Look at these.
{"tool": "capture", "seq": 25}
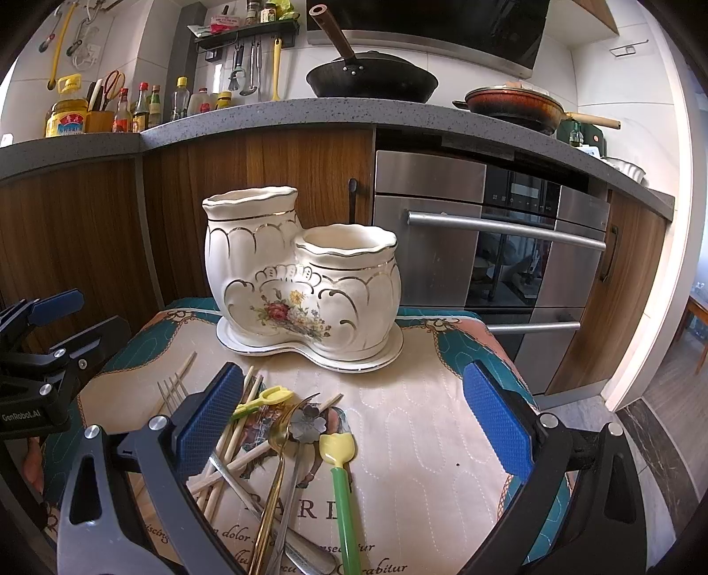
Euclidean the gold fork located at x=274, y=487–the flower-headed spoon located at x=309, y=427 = 2 inches.
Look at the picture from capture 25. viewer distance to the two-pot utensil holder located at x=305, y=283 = 8 inches.
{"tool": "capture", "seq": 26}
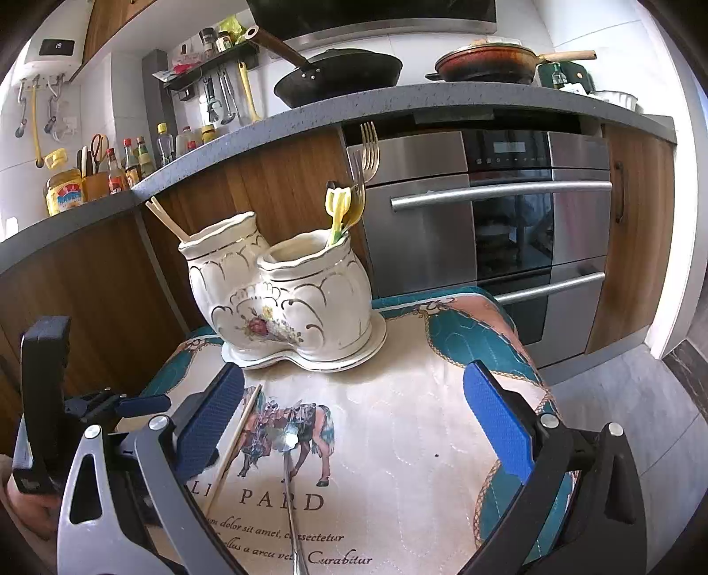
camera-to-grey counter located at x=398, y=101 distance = 14 inches.
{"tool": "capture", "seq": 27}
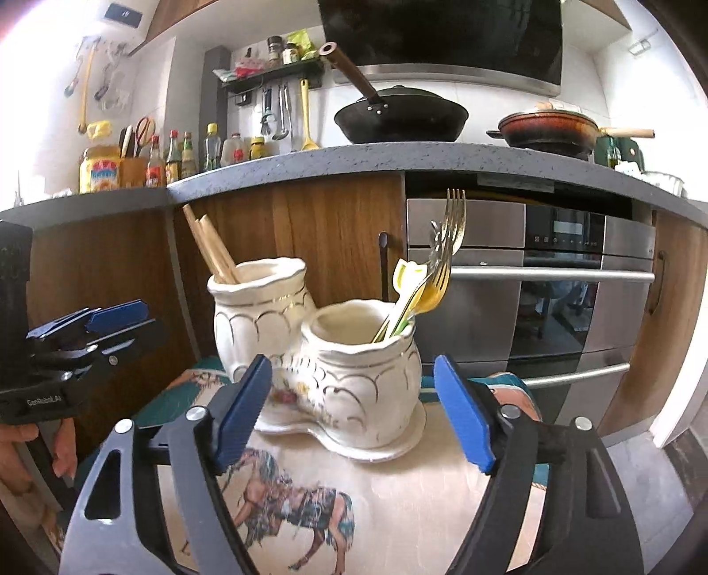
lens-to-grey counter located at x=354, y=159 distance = 14 inches.
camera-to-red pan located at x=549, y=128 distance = 18 inches.
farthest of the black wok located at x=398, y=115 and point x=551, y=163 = The black wok located at x=398, y=115.
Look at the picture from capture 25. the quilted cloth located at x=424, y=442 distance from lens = 7 inches.
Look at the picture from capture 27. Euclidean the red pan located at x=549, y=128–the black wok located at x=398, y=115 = 15 inches.
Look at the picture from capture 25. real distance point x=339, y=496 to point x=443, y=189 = 18 inches.
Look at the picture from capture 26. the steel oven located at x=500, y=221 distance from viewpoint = 18 inches.
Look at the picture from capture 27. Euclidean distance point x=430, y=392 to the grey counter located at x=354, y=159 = 13 inches.
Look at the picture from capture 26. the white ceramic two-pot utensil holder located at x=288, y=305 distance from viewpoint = 8 inches.
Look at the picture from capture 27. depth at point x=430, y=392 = 11 inches.
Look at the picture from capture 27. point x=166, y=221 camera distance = 19 inches.
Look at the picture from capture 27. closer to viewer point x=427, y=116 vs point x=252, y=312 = Point x=252, y=312.
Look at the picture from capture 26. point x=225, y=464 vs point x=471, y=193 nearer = Point x=225, y=464.
